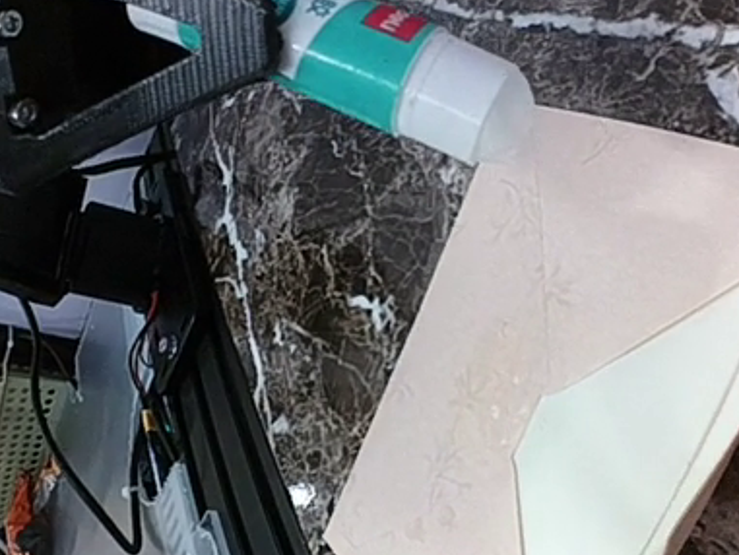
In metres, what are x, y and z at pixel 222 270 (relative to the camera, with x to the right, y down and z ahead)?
(-0.082, -0.004, 0.364)

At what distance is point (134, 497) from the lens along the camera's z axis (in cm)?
39.2

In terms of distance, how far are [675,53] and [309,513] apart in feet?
0.648

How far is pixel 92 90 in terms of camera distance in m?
0.142

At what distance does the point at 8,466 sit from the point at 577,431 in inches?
29.52

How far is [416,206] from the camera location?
227 mm

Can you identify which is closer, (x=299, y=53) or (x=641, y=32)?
(x=299, y=53)

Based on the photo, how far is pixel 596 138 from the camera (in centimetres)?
16.6

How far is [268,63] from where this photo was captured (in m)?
0.116

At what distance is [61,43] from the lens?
13.3 cm

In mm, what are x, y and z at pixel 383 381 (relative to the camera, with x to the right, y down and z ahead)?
(4, 35, 220)

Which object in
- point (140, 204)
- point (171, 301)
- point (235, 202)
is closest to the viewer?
point (235, 202)

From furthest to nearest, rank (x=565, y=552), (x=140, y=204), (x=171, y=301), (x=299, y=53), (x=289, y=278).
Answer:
(x=140, y=204) → (x=171, y=301) → (x=289, y=278) → (x=565, y=552) → (x=299, y=53)

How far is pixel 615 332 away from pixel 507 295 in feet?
0.129

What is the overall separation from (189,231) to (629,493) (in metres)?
0.357

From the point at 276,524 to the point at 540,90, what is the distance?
7.53 inches

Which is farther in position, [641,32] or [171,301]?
[171,301]

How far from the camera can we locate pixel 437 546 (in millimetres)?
177

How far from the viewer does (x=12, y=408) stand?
659 millimetres

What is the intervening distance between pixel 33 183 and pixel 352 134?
0.517ft

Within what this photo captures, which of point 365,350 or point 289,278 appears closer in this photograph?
point 365,350

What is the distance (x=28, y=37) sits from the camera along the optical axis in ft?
0.415

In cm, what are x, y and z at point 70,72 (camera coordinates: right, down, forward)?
(-6.8, -4.7, 13.7)
